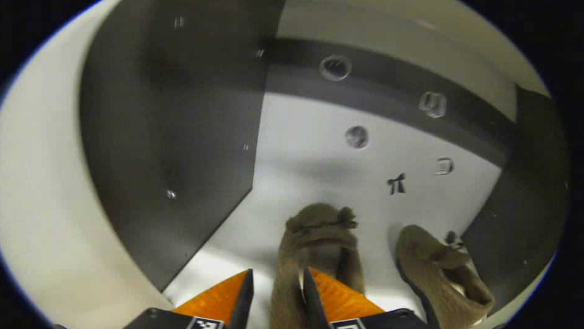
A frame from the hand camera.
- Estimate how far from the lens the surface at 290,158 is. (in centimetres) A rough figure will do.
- About 34 centimetres from the camera.
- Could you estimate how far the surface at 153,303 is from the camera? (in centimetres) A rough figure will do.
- It's roughly 11 centimetres from the lens.
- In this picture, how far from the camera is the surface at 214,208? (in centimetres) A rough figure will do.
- Approximately 25 centimetres.
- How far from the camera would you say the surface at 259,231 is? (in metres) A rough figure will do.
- 0.27 metres from the camera.
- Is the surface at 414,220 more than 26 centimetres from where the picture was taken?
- Yep
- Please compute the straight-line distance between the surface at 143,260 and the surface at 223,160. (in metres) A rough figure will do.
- My estimate is 0.16 metres.
